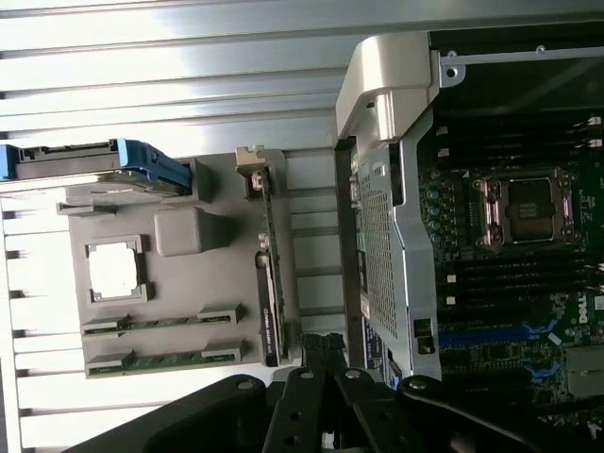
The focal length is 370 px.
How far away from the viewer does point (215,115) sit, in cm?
37 centimeters.
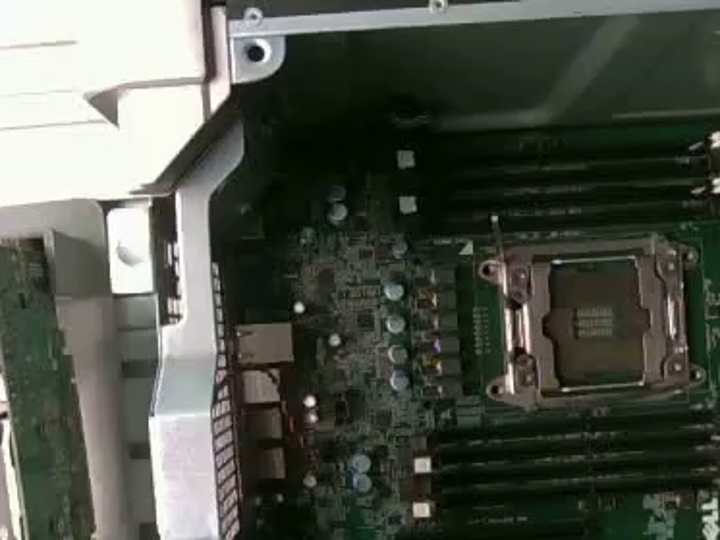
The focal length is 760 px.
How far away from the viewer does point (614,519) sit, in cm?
34 centimeters.
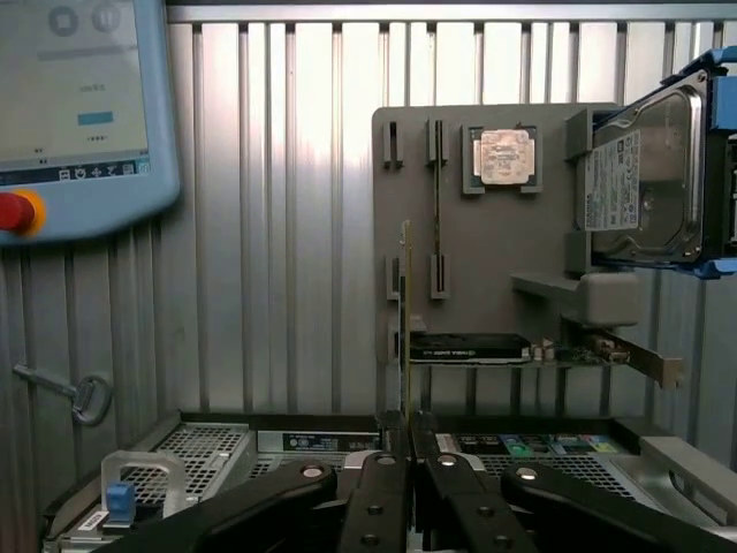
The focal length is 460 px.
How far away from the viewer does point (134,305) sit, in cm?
40 centimeters.
